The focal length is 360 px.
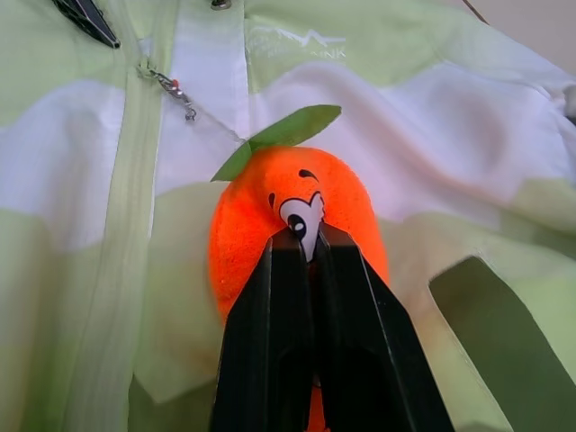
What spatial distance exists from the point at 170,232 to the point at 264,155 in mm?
43

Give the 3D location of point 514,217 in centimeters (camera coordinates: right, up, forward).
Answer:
(8.7, -0.1, 13.2)

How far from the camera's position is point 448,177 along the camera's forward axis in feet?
0.456

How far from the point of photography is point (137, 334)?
10.1 centimetres

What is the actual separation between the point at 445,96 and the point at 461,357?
119mm

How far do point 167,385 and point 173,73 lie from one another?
132 mm

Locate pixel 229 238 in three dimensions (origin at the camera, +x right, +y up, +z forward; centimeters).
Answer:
(-1.5, -0.6, 10.0)

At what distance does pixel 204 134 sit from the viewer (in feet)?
0.475

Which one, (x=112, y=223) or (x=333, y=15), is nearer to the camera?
(x=112, y=223)

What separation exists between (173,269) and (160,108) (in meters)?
0.074

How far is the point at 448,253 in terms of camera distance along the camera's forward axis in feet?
0.391

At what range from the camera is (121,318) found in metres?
0.102

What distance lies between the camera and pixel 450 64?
183 mm

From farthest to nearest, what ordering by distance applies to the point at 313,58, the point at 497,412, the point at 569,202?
the point at 313,58 > the point at 569,202 > the point at 497,412

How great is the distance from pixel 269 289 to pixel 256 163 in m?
0.047

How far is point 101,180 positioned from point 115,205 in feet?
0.043

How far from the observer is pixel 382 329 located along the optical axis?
6.1 centimetres

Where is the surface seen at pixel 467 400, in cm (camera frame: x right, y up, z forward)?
(4.8, -4.8, 9.1)

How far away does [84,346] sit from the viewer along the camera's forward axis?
0.322 feet

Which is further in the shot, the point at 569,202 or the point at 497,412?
the point at 569,202

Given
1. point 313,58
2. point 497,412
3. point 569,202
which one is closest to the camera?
point 497,412

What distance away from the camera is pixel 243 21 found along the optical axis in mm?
188
